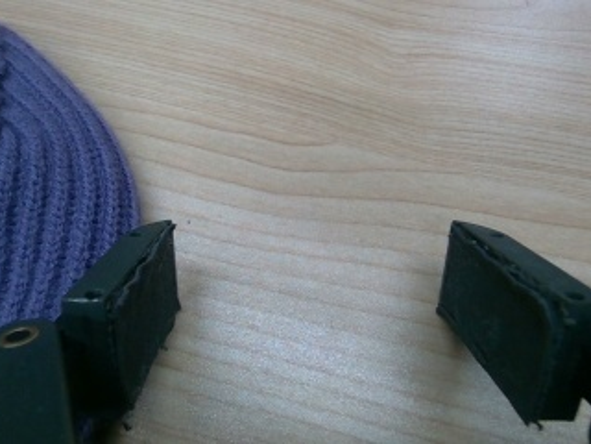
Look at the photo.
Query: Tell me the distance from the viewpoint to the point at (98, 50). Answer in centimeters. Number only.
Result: 14.5
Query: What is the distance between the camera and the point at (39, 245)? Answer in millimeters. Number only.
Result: 92
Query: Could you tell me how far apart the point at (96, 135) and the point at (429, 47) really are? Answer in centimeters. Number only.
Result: 12.1
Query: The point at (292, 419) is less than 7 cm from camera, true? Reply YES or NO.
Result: NO.
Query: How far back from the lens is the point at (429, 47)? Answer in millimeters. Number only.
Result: 151
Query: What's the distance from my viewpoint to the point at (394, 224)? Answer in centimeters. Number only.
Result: 11.5
